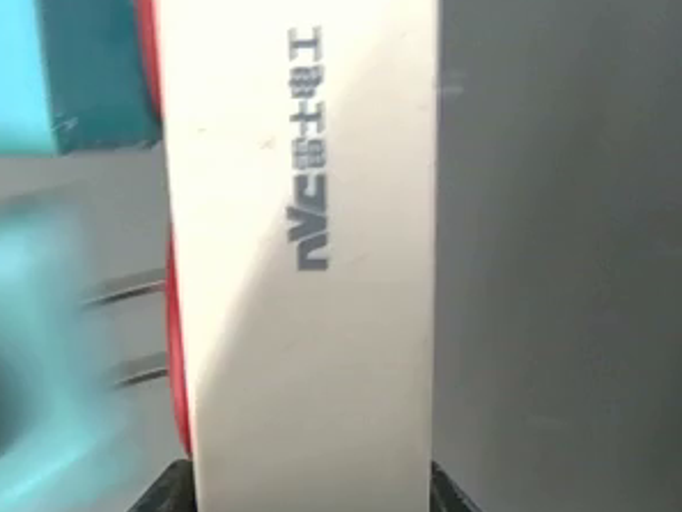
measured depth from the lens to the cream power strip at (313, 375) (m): 0.10
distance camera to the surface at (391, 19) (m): 0.09
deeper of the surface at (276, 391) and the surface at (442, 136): surface at (442, 136)
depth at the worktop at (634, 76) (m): 0.18
